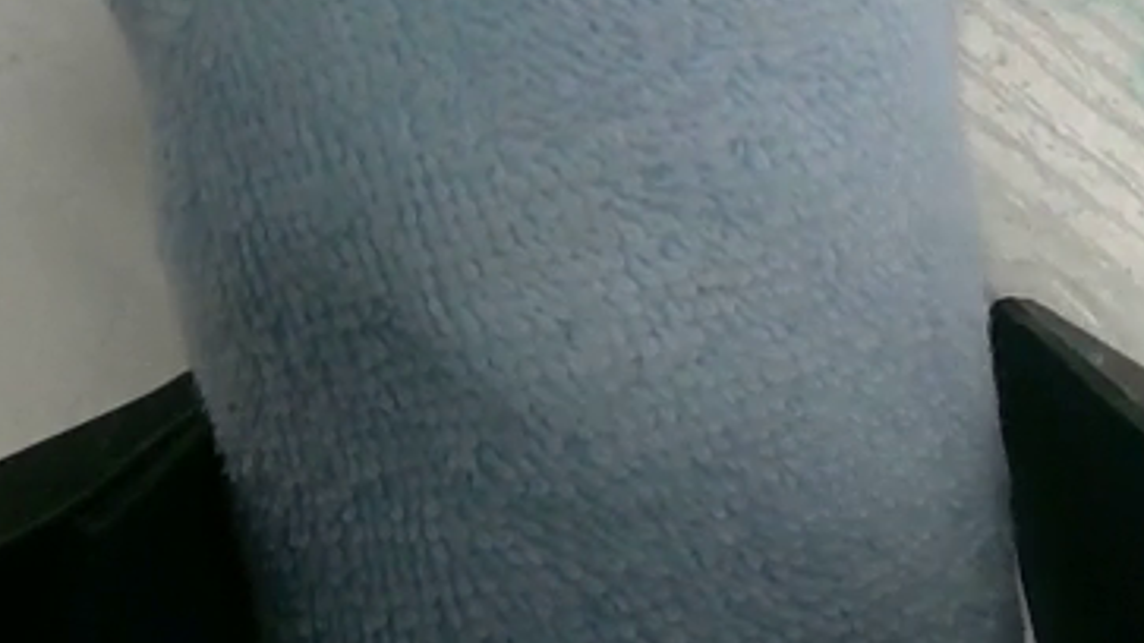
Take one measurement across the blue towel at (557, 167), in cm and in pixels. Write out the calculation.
Actual span: about 6.7 cm
Edge pixels: (162, 185), (962, 149)
Span in pixels = sqrt((962 - 162)^2 + (185 - 149)^2) = 801 px
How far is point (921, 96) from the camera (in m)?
0.106
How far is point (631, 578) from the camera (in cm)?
9.3
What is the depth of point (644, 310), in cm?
9.2
